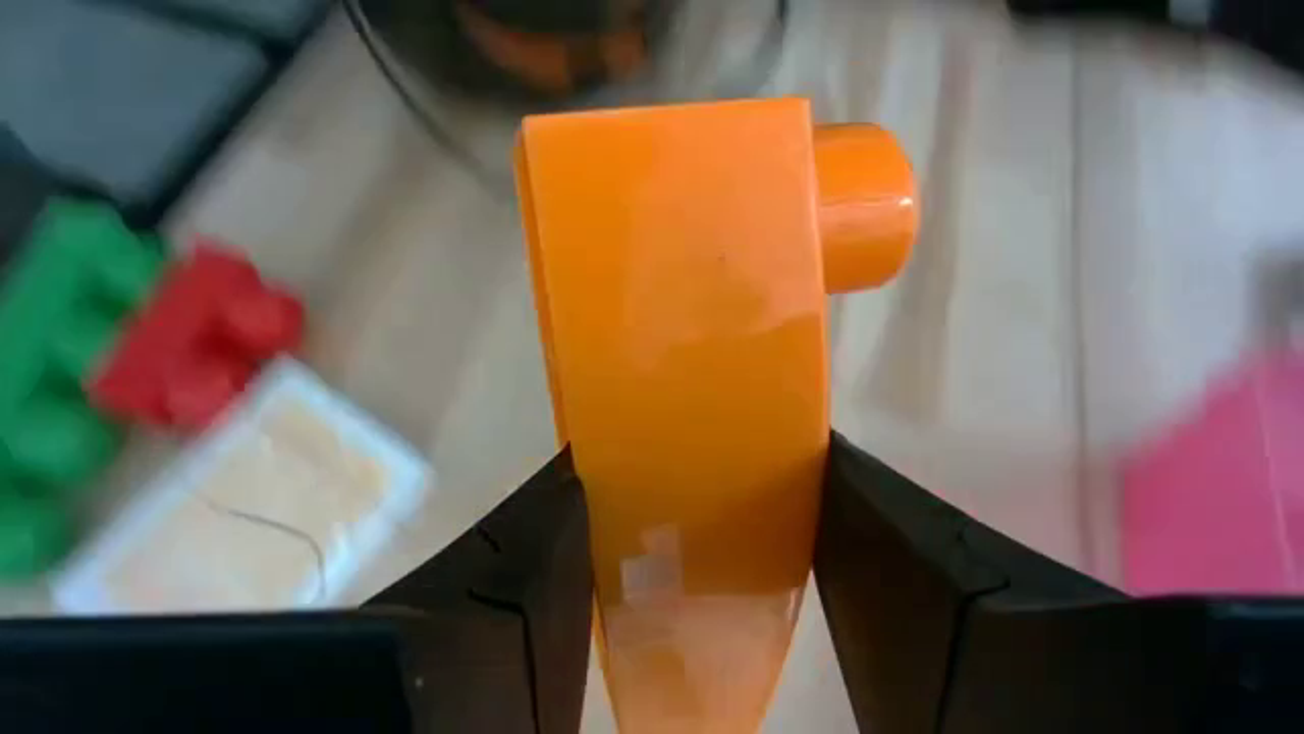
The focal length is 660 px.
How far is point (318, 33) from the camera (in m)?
0.32
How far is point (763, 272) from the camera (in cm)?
8.5
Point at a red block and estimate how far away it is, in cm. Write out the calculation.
Location: (219, 323)
Opposite edges: (145, 421), (257, 276)
Span in pixels = √((257 − 145)² + (421 − 276)²) = 183 px
Actual span ≈ 5.8 cm
Depth = focal length × actual span / span in pixels = 660 × 5.8 / 183 = 20.9 cm
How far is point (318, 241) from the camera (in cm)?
26.6
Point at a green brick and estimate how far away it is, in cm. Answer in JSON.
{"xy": [88, 268], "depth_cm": 22.1}
